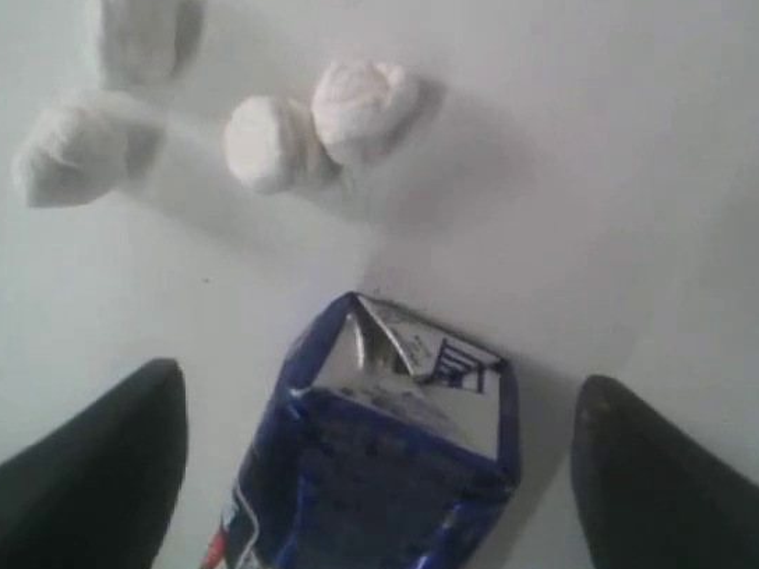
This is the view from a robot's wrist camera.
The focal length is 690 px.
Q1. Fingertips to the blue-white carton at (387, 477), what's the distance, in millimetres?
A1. 10 millimetres

